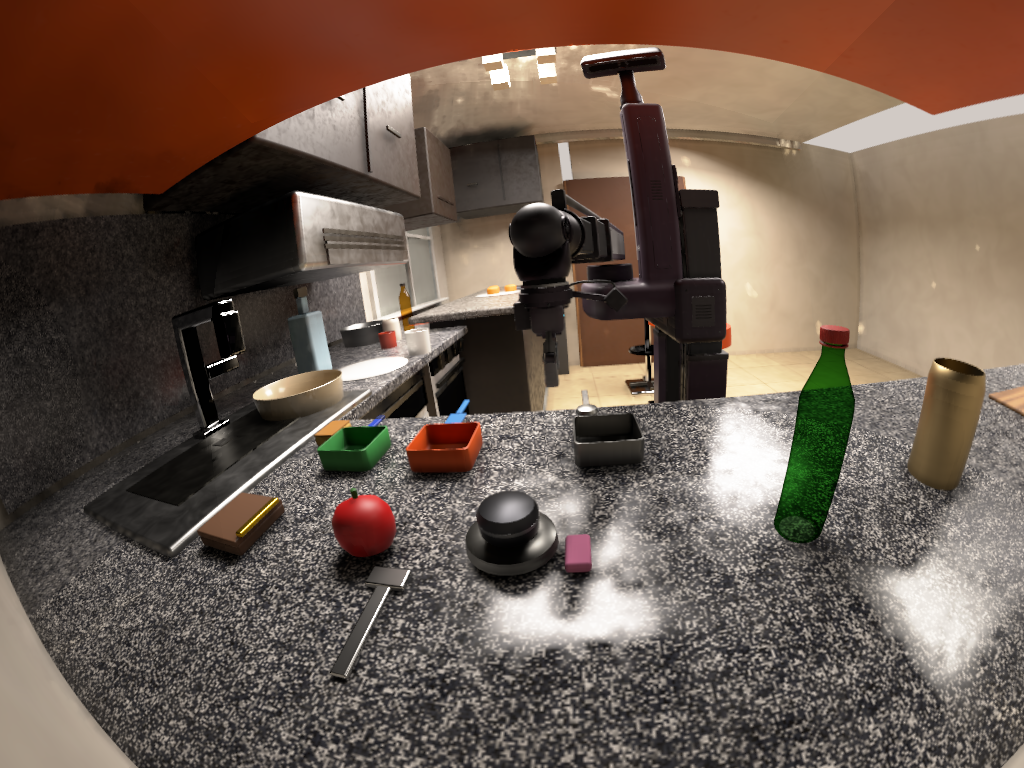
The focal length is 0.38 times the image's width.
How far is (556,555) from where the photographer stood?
1.206 feet

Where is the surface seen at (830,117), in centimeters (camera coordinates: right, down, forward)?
(313.9, -262.7, 220.8)

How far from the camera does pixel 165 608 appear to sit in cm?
26.2

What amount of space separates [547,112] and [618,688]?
3922 mm

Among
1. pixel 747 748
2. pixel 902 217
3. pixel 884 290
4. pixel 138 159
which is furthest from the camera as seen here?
pixel 884 290

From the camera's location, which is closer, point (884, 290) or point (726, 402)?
point (726, 402)

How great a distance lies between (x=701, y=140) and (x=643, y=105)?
3.825 meters

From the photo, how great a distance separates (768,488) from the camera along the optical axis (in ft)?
1.320

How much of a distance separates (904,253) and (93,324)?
6.195 metres

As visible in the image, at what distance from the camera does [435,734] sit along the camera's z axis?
18.6cm

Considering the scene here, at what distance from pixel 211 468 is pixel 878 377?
499.2 centimetres

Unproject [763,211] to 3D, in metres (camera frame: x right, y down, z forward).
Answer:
(2.964, -2.033, 3.559)

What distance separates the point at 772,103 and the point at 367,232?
3.675 meters

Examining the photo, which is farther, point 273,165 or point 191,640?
point 273,165

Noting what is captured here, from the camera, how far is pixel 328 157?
0.949 m

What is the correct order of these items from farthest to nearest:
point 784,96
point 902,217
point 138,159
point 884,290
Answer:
point 884,290, point 902,217, point 784,96, point 138,159

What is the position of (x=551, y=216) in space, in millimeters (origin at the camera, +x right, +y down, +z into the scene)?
(47, -200, 430)

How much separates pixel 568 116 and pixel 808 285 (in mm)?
3498

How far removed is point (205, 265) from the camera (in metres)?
0.983

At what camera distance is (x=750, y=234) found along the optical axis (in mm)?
3676

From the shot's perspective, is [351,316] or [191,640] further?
[351,316]

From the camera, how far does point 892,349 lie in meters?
3.074

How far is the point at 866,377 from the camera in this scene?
2.842 m
